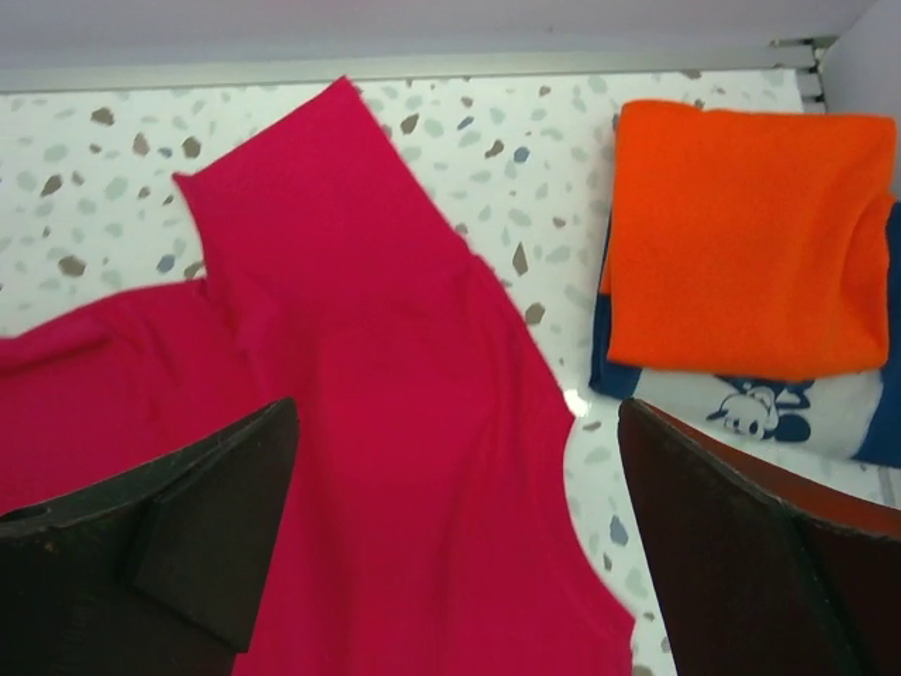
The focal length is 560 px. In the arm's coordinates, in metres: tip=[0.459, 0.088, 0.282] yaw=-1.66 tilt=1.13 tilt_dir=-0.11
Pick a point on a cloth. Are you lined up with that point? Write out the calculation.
Cloth: at (749, 214)
Going straight down, the gripper lands at: (445, 460)
Error right in the image ≈ 0.212 m
Error up in the image ≈ 0.165 m
Image right, in the arm's axes = (cos(yaw), sin(yaw)) = (cos(-1.66), sin(-1.66)) = (-0.089, -0.996)
Image up, in the arm's axes = (-sin(yaw), cos(yaw)) = (0.996, -0.089)
Move = error right × image right + error up × image up = 0.212 × (-0.089, -0.996) + 0.165 × (0.996, -0.089) = (0.145, -0.226) m
New position = tip + move = (0.459, 0.088) + (0.145, -0.226) = (0.604, -0.138) m
Distance to move = √(0.145² + (-0.226)²) = 0.269 m
Lined up (within 0.02 m)? 0.269 ≥ 0.02, so no
